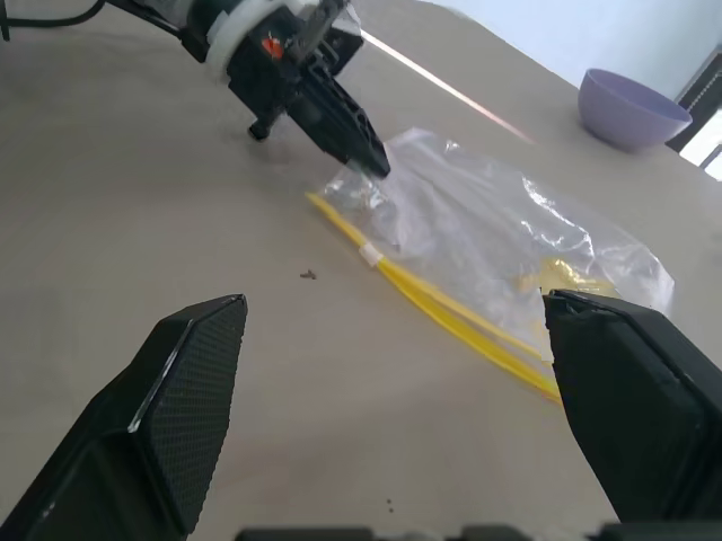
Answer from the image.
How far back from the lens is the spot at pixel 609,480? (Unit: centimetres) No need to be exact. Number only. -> 7
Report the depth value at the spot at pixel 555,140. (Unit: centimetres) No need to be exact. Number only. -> 49
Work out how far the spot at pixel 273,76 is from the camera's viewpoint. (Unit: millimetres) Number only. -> 246
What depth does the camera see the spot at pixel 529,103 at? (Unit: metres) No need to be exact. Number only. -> 0.56
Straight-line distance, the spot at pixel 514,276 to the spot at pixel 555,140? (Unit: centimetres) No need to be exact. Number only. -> 29
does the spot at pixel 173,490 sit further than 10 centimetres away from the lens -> No.
